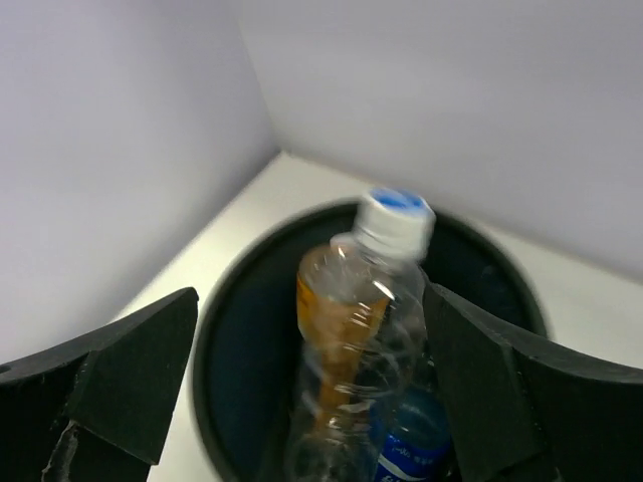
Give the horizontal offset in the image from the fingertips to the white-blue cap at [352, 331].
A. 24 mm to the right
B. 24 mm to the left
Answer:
A
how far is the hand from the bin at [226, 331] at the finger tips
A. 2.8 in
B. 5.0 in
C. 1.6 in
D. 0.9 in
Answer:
B
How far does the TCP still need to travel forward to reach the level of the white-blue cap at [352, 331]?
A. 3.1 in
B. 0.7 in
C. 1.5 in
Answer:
C
